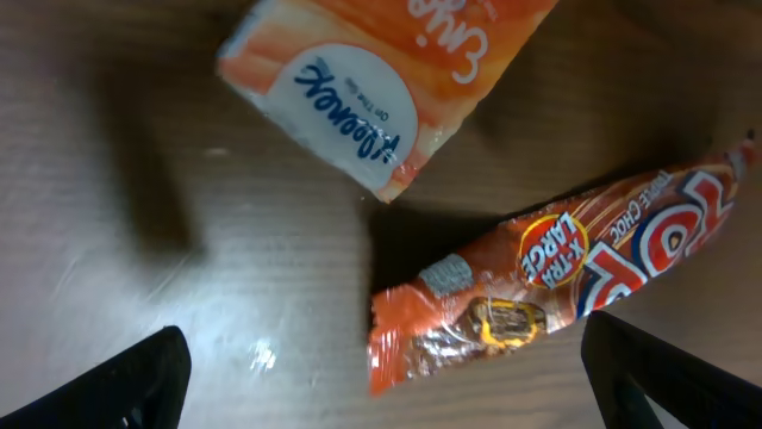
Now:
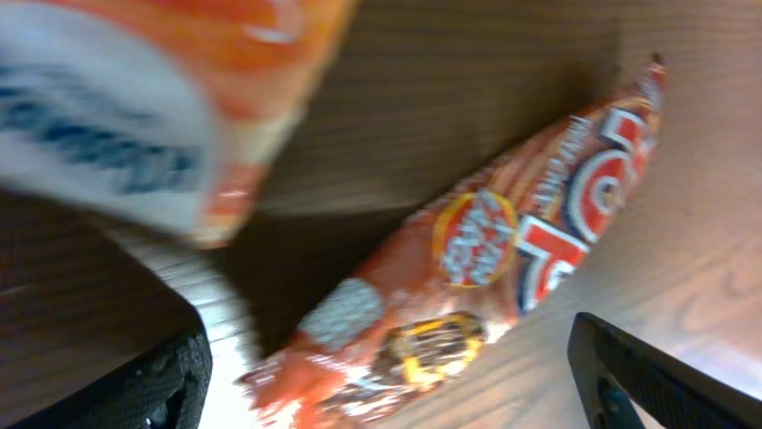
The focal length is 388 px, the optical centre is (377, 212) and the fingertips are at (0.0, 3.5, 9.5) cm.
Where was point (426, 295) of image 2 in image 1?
[506, 280]
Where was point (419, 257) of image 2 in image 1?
[506, 253]
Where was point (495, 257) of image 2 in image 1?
[565, 268]
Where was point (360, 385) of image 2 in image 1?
[447, 331]
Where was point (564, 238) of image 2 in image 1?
[629, 267]
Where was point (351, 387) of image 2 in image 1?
[441, 331]
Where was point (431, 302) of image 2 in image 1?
[509, 287]
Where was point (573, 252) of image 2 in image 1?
[634, 279]
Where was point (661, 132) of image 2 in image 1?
[738, 199]
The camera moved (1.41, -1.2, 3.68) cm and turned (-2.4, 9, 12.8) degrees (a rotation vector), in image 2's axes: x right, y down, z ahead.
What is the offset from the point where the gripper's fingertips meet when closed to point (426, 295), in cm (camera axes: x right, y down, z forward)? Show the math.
In image 1: (506, 280)
Lens distortion: small
Without the rotation = (506, 280) rotated by (2.4, -9, -12.8) degrees = (451, 239)
Parallax in y = 239 − 295 = -56 px
Pixels from centre = 239 − 212 = 27 px
Depth = (focal length × move down − pixels from centre × move ahead) ÷ parallax = (388 × (-1.2) − 27 × 3.68) ÷ (-56) = (-465.6 − 99.36) ÷ (-56) = -564.96 ÷ (-56) = 10.1 cm
Right of the camera = (x − centre x) × depth ÷ focal length = (426 − 377) × 10.1 ÷ 388 = 1.3 cm
Down from the camera = (y − centre y) × depth ÷ focal length = (295 − 212) × 10.1 ÷ 388 = 2.2 cm
From the fingertips = (right, down, depth) − fingertips = (1.3, 2.2, 10.1) − (0.0, 3.5, 9.5) = (1.3, -1.3, 0.6) cm
Between the fingers? maybe
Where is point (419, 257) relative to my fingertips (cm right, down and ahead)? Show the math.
In image 1: (506, 253)
Lens distortion: small
Without the rotation = (506, 253) rotated by (2.4, -9, -12.8) degrees = (445, 214)
Parallax in y = 214 − 257 = -43 px
Pixels from centre = 214 − 212 = 2 px
Depth = (focal length × move down − pixels from centre × move ahead) ÷ parallax = (388 × (-1.2) − 2 × 3.68) ÷ (-43) = (-465.6 − 7.36) ÷ (-43) = -472.96 ÷ (-43) = 11.0 cm
Right of the camera = (x − centre x) × depth ÷ focal length = (419 − 377) × 11.0 ÷ 388 = 1.2 cm
Down from the camera = (y − centre y) × depth ÷ focal length = (257 − 212) × 11.0 ÷ 388 = 1.3 cm
From the fingertips = (right, down, depth) − fingertips = (1.2, 1.3, 11.0) − (0.0, 3.5, 9.5) = (1.2, -2.2, 1.5) cm
Between the fingers? no
